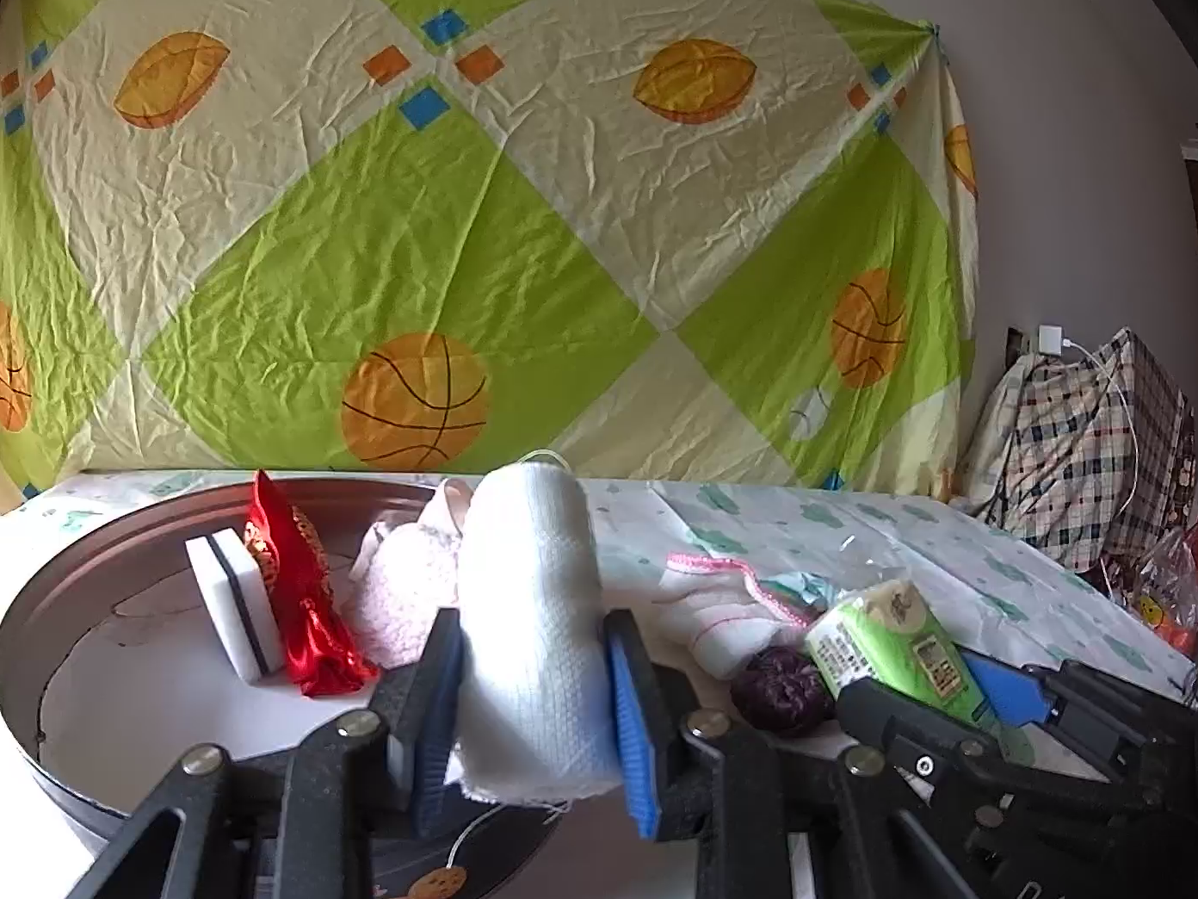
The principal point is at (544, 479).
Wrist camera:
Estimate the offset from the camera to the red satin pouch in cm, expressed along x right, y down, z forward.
[-9.0, 7.4, 20.9]
